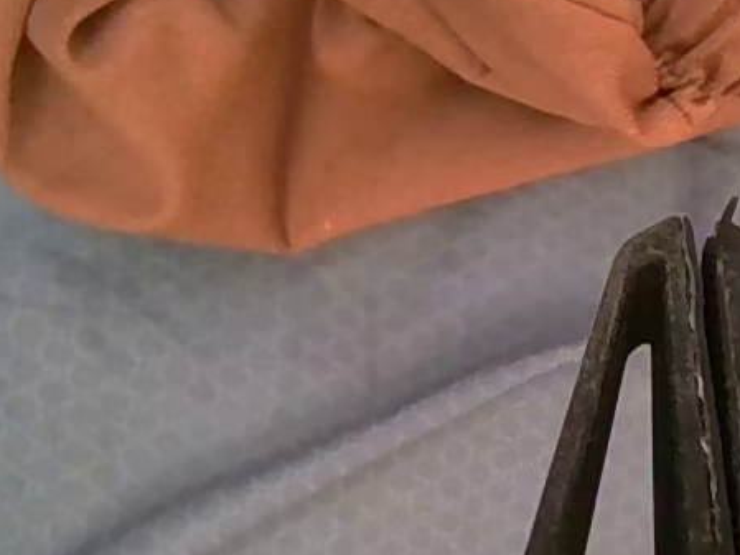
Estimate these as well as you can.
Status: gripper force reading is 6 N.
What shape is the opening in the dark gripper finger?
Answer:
A narrow, tapering triangle
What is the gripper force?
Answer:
The gripper force is 6 N.
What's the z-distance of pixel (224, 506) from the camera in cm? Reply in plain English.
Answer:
The z-distance from the camera to pixel (224, 506) is 27.0 cm.
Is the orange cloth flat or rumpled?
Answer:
Rumpled, with folds and gathers
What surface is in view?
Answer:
Patterned grey-blue fabric
